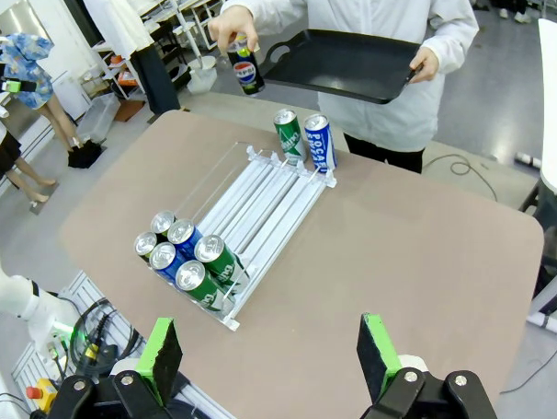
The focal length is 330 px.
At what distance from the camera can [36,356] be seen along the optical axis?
2.635ft

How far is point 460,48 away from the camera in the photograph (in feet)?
1.874

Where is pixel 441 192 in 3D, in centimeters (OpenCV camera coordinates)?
(33.7, -3.8, 63.3)

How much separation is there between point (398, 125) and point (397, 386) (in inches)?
33.10

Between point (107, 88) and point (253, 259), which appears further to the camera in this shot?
point (107, 88)

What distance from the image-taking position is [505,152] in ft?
5.524

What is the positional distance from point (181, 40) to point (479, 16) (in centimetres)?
333.3

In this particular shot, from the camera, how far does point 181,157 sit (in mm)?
925

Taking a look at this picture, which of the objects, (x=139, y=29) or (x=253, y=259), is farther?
(x=139, y=29)

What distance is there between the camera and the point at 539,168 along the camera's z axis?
1.543 meters

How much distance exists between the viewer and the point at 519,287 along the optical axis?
18.61 inches

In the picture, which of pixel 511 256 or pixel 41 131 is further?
pixel 41 131

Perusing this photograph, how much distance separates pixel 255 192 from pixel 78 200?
7.834 feet

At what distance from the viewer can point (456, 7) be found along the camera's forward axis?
54.5 centimetres

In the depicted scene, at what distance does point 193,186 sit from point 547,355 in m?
1.588

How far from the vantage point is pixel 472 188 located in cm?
159.8

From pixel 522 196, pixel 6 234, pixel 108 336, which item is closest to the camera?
pixel 108 336

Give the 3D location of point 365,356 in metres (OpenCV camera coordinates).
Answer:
(0.034, 0.057, 0.117)

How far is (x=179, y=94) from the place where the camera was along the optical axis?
3023 millimetres

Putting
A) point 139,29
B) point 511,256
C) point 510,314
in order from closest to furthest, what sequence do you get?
point 510,314 → point 511,256 → point 139,29

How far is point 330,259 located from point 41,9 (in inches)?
171.19

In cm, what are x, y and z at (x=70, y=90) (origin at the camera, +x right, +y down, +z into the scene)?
(-249.0, -144.0, 327.3)

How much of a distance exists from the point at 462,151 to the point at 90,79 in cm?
367.2
